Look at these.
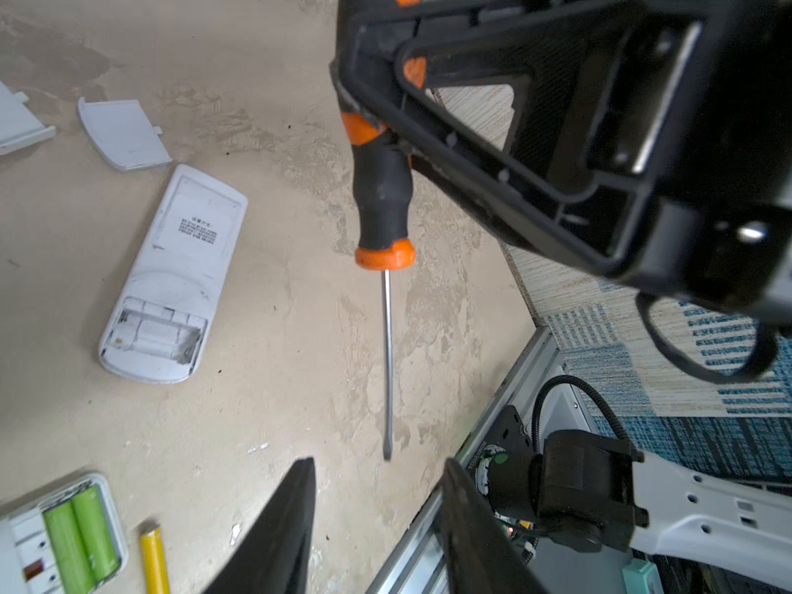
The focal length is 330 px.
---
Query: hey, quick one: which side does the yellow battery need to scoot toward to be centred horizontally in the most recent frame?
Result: Right
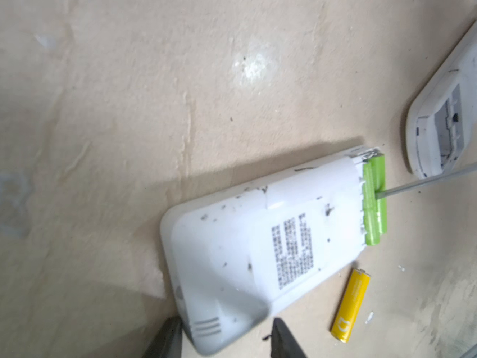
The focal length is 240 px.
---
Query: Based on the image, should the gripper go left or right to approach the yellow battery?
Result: Right
